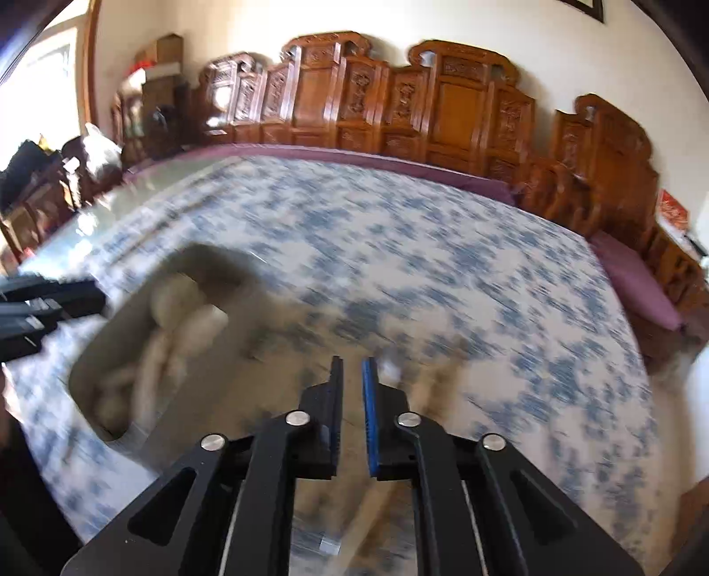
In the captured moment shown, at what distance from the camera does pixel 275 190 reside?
0.491 m

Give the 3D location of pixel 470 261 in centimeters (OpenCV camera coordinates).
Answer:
(16.3, -5.3, 35.2)

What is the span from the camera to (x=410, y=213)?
0.442 metres

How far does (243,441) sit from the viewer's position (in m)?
0.072

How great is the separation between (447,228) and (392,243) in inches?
4.56

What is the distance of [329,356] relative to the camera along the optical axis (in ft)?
0.763

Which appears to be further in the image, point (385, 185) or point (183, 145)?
point (183, 145)

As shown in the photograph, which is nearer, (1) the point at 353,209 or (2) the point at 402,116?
(1) the point at 353,209

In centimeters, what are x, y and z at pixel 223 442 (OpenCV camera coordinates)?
(-3.7, 4.1, 6.4)

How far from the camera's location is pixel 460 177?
973mm

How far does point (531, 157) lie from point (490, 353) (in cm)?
104.0

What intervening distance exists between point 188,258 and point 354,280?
18.9 centimetres

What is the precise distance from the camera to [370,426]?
3.13 inches

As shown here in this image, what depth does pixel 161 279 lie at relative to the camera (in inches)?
9.22

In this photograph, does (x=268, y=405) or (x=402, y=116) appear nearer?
(x=268, y=405)

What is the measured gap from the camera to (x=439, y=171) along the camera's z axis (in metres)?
1.009

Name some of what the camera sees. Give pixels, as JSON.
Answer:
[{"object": "purple cushioned bench", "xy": [638, 279]}]

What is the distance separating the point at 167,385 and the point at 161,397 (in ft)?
0.049
